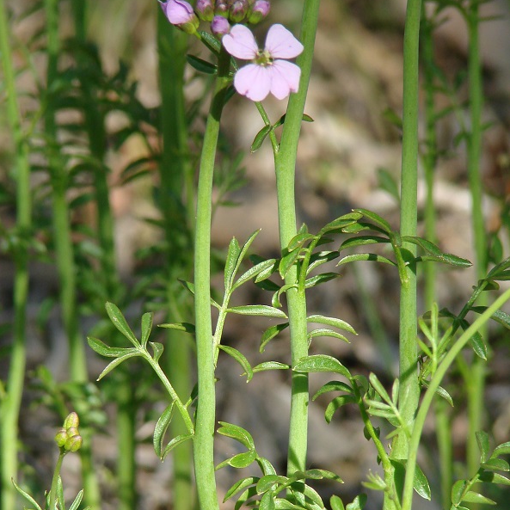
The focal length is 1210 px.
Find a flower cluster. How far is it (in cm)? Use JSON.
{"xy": [241, 36], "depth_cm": 23.0}
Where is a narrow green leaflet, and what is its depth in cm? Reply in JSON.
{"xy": [321, 365], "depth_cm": 24.8}
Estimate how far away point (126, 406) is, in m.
0.376
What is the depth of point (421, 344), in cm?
24.4
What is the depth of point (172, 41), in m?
0.346
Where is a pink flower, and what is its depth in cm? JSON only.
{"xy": [265, 62], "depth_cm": 23.4}
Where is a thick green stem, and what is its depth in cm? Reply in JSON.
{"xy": [410, 372], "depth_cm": 25.1}
